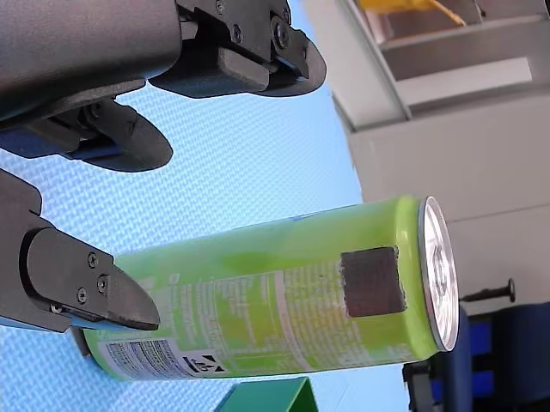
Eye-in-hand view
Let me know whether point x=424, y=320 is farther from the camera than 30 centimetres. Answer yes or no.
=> No.
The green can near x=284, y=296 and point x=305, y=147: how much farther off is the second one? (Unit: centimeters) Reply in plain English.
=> Point x=305, y=147 is farther by 32.4 centimetres.
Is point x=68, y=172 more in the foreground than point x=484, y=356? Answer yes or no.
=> Yes.
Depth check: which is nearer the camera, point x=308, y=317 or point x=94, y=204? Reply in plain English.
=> That would be point x=308, y=317.
